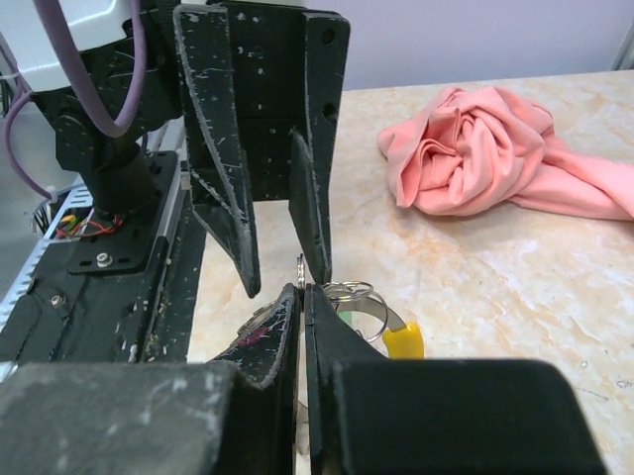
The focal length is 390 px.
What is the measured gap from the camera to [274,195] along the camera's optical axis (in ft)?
0.744

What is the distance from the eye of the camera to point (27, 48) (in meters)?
0.282

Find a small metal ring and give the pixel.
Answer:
(299, 268)

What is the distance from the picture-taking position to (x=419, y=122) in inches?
17.15

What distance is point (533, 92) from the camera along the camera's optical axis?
0.587 metres

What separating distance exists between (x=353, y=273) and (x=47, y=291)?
26.9cm

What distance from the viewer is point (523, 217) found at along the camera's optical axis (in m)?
0.391

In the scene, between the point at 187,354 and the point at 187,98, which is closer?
the point at 187,98

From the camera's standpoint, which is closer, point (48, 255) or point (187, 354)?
point (187, 354)

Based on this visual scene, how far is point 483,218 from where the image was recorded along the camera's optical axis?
392mm

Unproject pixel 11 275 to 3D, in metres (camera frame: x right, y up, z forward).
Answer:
(-0.285, -0.033, 0.358)

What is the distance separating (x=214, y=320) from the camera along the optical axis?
0.318 metres

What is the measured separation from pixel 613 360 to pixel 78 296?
0.427 m

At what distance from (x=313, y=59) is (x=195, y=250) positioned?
270mm

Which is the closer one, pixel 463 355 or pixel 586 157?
pixel 463 355

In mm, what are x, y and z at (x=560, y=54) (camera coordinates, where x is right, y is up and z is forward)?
(417, 319, 657)

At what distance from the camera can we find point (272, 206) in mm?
419

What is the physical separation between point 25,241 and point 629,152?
687 millimetres
